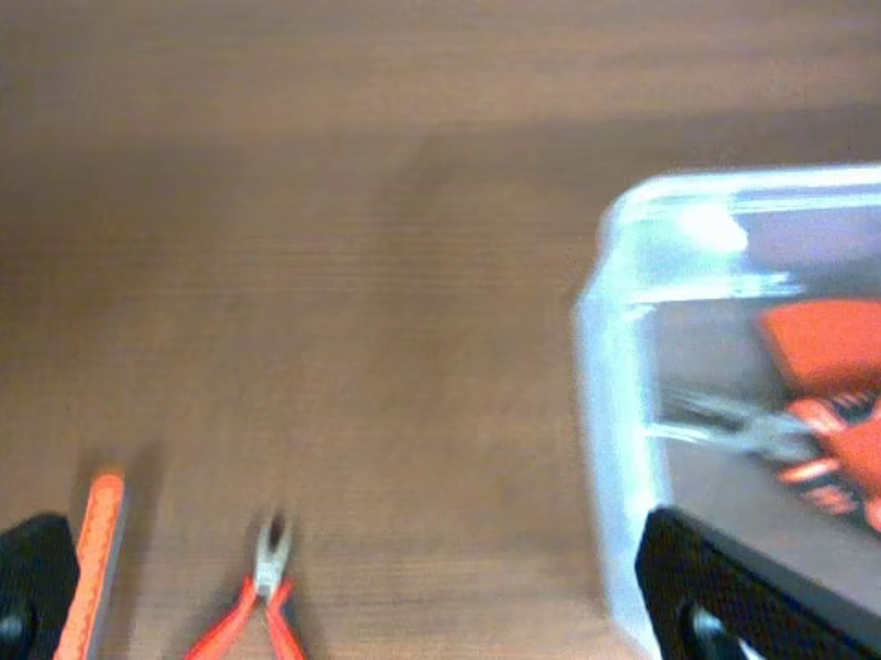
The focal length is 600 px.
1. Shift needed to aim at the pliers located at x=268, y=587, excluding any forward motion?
Left: 4.4 centimetres, then down: 16.3 centimetres.
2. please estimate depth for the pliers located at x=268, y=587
28.5 centimetres.
